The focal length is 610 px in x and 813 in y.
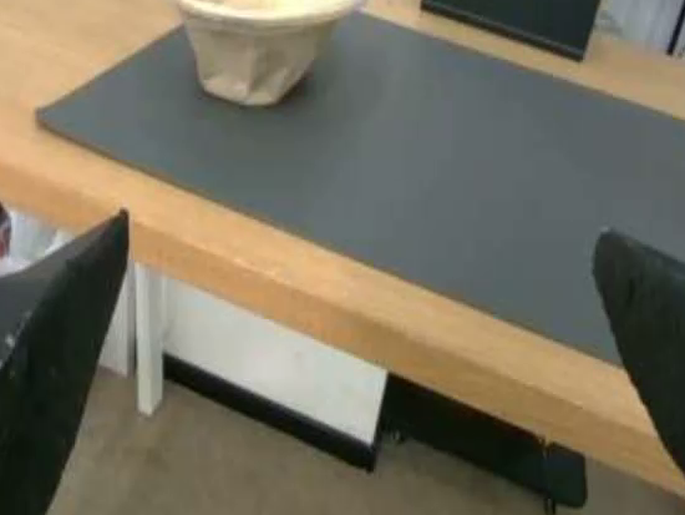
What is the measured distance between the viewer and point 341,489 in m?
1.253

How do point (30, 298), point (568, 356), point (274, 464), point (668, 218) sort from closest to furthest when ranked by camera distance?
point (30, 298), point (568, 356), point (668, 218), point (274, 464)

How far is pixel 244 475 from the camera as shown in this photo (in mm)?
1227

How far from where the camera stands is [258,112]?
41.6 cm

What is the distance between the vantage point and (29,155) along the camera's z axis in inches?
12.48

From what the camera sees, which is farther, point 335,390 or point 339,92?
point 335,390

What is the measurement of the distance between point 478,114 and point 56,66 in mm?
325

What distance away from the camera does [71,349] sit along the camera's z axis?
0.102 metres

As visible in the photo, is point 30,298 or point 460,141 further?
point 460,141

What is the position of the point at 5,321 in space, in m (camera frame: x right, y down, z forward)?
(-0.051, 0.007, 0.088)

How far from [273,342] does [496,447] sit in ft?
1.744

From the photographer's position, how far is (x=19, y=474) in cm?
8.6

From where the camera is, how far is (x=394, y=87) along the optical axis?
509 mm

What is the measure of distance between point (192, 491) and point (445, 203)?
3.094 ft

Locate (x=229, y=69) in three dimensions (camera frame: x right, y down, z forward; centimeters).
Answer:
(-7.5, -9.3, 39.7)

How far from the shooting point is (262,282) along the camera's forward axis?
11.65 inches

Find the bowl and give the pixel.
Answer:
[263,13]

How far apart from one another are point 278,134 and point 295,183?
0.166 feet
